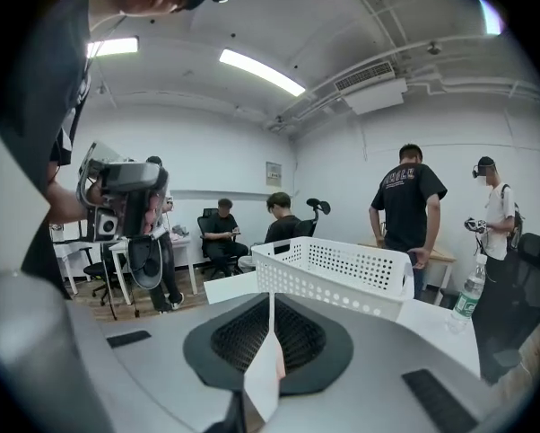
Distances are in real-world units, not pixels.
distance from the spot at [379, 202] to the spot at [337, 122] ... 2.6 m
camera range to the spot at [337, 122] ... 2.5 m
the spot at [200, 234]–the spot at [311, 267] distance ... 2.5 m
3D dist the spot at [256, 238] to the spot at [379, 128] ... 3.4 m
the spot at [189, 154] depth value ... 2.2 m
